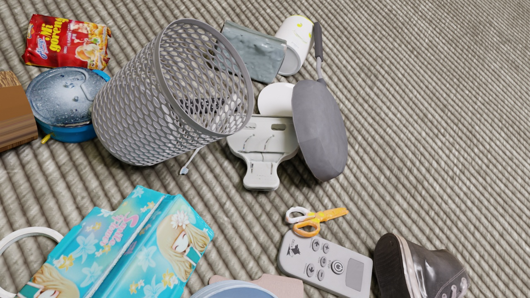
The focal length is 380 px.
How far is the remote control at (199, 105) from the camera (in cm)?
68.6
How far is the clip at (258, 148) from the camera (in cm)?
62.3
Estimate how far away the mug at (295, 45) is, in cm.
79.4
